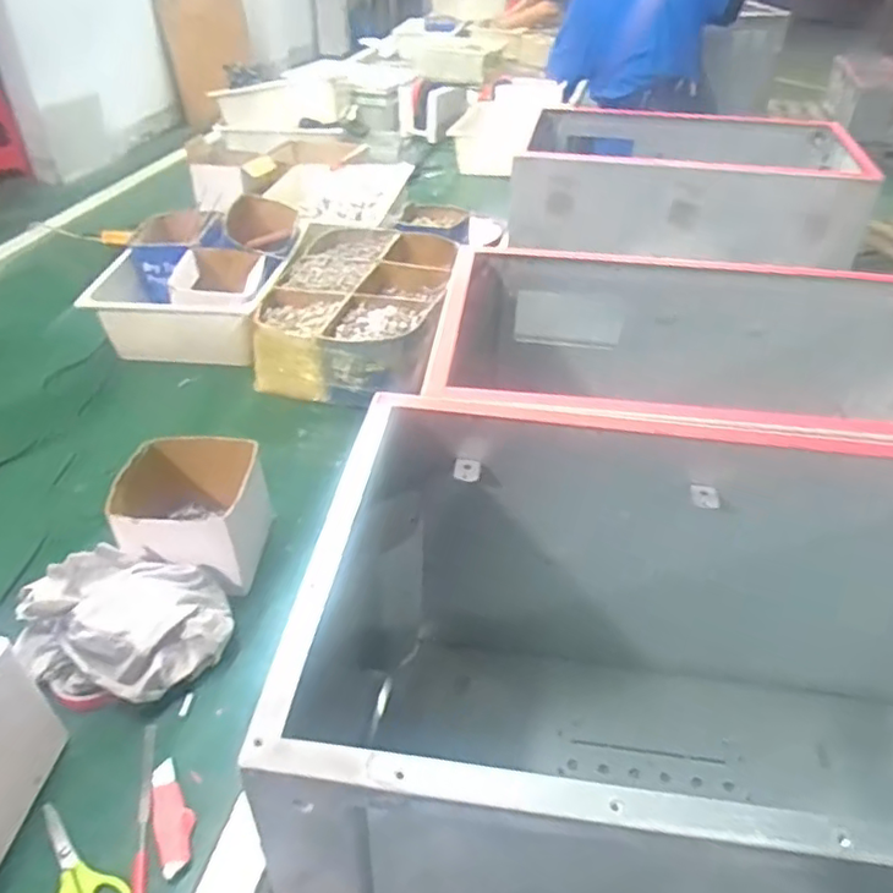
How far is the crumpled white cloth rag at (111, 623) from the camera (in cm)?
70.3
